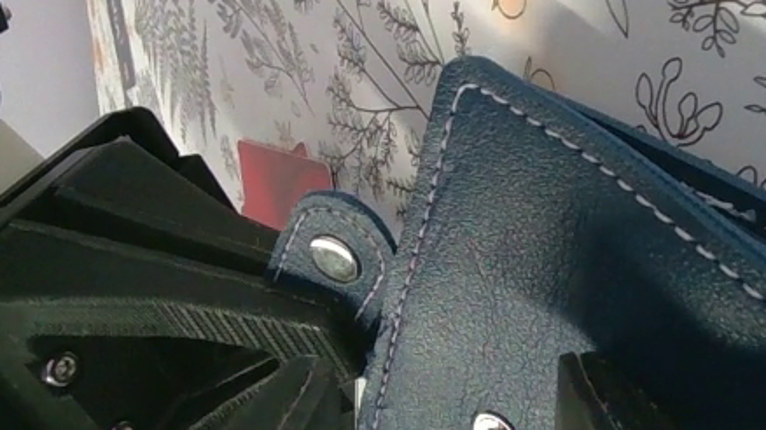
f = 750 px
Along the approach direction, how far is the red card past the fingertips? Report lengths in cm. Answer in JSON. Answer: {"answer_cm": 13.8}
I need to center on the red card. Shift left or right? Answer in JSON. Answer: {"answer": "left"}
